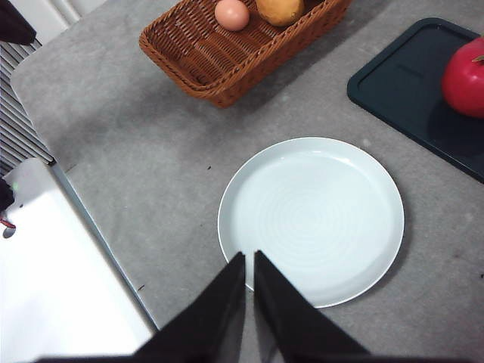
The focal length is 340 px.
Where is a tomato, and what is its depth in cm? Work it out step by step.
Position in the image: (465, 76)
Edge pixels: (462, 46), (462, 113)
Span in the image = 113 − 46 = 67 px
Real span ≈ 6.5 cm
Depth = focal length × real span / span in the image = 340 × 6.5 / 67 = 33.0 cm
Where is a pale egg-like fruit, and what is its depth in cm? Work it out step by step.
Position in the image: (232, 13)
Edge pixels: (215, 15), (249, 15)
Span in the image = 249 − 215 = 34 px
Real span ≈ 5.1 cm
Depth = focal length × real span / span in the image = 340 × 5.1 / 34 = 51.0 cm
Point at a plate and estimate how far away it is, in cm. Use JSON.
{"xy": [310, 219], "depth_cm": 35.5}
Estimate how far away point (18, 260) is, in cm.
42.8
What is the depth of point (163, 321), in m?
0.348
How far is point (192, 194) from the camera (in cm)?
41.2
